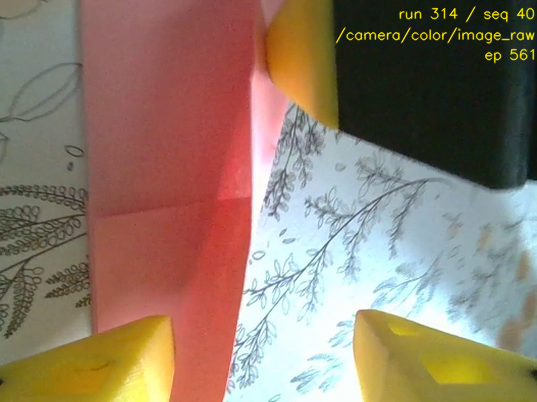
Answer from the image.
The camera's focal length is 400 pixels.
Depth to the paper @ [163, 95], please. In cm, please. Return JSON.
{"value_cm": 11.1}
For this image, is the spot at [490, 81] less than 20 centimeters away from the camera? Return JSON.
{"value": true}
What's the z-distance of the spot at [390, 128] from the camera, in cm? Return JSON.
{"value_cm": 7.9}
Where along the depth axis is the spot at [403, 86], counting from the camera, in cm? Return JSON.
{"value_cm": 7.5}
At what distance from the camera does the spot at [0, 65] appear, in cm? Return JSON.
{"value_cm": 8.7}
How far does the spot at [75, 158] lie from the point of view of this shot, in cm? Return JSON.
{"value_cm": 9.9}
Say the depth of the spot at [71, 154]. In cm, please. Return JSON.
{"value_cm": 9.9}
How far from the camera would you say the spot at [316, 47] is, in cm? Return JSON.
{"value_cm": 8.1}
